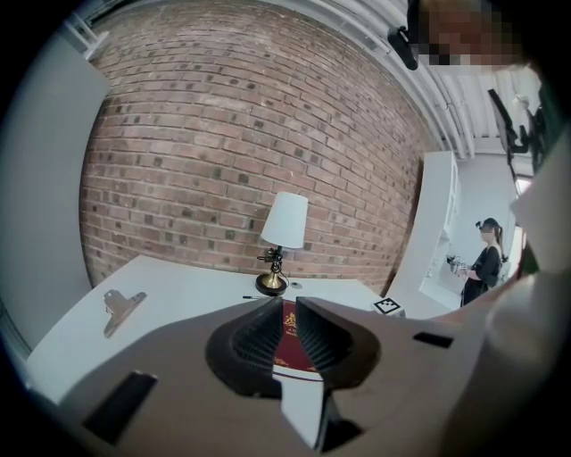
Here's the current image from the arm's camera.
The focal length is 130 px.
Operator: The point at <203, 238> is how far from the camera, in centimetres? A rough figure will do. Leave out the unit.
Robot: 50
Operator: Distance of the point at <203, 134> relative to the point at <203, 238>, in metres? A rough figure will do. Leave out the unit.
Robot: 0.42
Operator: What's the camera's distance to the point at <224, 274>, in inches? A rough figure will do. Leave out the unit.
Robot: 21
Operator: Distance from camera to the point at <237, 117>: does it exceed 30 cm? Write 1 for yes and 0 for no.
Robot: 1
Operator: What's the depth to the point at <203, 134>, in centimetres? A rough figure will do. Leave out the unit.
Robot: 41
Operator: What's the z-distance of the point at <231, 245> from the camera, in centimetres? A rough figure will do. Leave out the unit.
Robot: 55
